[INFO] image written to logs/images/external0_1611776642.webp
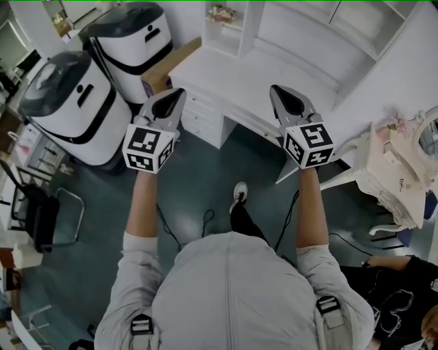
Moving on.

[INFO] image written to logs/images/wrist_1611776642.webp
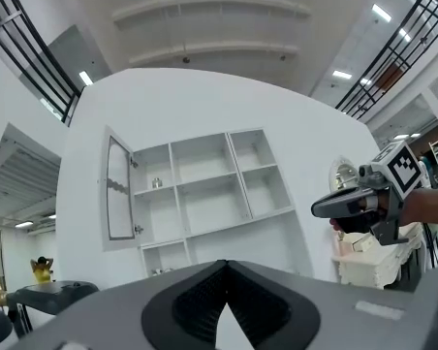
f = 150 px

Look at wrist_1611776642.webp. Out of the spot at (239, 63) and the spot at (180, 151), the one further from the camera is the spot at (239, 63).
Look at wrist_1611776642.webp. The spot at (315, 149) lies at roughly 1.30 m from the camera.
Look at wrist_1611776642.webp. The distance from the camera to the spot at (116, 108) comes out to 1.41 m.
